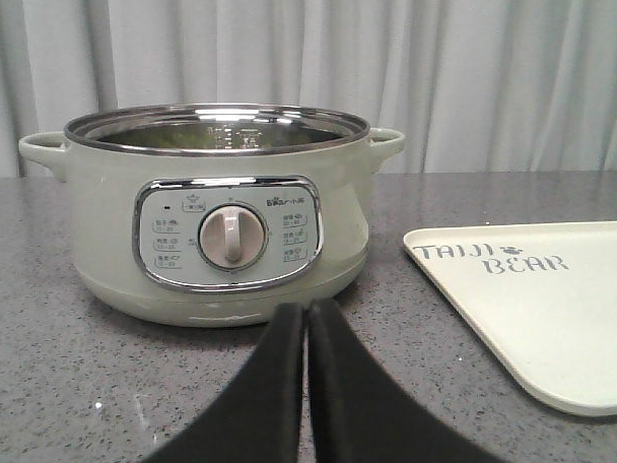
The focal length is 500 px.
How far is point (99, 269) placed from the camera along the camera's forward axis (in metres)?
0.34

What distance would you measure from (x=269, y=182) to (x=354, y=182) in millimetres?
78

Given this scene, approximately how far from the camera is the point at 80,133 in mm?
388

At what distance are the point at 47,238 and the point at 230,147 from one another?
21.4 cm

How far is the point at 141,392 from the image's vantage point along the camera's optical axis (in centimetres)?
30.3

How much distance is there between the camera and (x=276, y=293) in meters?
0.34

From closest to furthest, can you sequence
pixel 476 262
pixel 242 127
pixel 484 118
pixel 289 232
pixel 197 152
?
pixel 197 152
pixel 289 232
pixel 476 262
pixel 242 127
pixel 484 118

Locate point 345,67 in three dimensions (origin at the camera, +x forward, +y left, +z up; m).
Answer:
(0.755, -0.056, 0.249)

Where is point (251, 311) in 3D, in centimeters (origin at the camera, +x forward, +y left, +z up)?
(33.7, 3.8, -5.3)

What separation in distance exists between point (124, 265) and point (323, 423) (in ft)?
0.88

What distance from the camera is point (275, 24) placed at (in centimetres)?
73.0

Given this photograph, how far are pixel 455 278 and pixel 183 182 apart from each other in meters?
0.26

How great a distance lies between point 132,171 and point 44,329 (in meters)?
0.15

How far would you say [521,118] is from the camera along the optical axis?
0.81 metres

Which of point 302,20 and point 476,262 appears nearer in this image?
point 476,262

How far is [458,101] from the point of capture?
0.77 m

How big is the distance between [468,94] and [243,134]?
1.378ft

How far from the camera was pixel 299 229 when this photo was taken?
1.060 ft

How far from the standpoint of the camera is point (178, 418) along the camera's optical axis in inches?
11.16

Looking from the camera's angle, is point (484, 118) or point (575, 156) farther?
point (575, 156)

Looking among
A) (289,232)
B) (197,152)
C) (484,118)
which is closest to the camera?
(197,152)

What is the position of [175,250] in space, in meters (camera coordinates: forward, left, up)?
(0.308, 0.082, -0.012)

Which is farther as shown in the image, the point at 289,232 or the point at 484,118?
the point at 484,118
